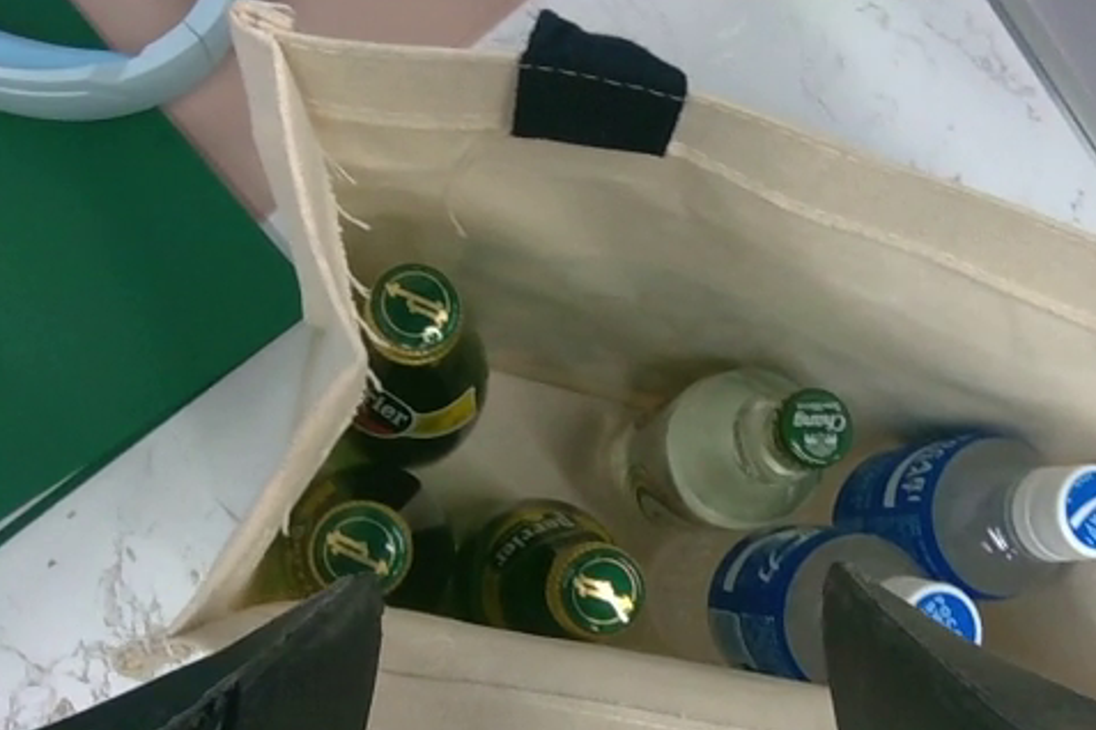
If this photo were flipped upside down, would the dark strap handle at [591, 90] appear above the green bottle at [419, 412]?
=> No.
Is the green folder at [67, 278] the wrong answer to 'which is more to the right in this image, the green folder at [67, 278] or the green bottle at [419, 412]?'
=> Yes.
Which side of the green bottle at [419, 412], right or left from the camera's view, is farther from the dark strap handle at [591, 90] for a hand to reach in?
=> Left.
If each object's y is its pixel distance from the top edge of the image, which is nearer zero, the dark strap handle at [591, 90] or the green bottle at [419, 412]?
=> The dark strap handle.
